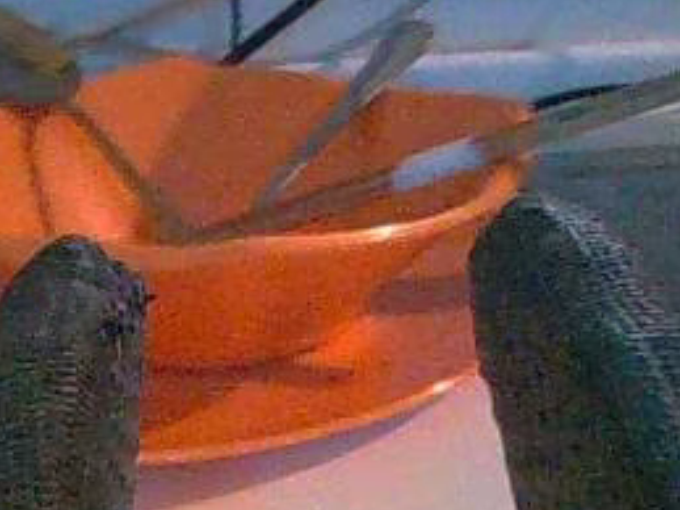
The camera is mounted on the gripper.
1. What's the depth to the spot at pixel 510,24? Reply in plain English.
Approximately 0.549 meters.
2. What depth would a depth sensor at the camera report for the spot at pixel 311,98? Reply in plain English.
Somewhere near 0.398 meters.
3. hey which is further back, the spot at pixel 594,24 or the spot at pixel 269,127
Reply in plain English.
The spot at pixel 594,24 is the farther one.
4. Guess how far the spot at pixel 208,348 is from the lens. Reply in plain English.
Its depth is about 0.294 meters.
